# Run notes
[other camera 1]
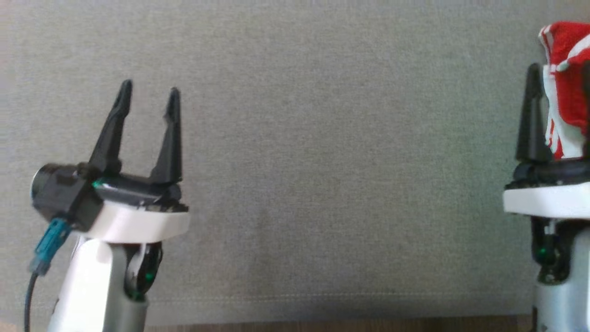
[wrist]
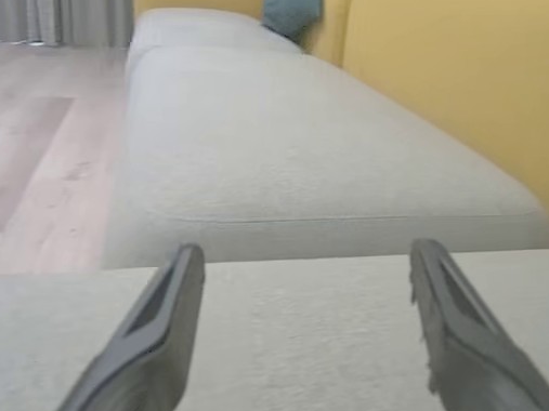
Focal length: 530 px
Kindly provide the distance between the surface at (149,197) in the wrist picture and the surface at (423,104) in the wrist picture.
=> 70.1 cm.
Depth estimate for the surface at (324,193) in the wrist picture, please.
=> 61.4 cm.
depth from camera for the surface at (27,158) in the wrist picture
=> 158.9 cm.
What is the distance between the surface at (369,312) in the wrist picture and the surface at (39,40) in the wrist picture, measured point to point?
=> 357.8 cm.
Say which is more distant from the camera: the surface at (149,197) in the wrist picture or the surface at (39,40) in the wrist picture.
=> The surface at (39,40) in the wrist picture.
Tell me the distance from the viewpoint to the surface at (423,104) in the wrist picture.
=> 109.5 cm.
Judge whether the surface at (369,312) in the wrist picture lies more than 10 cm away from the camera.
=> Yes.
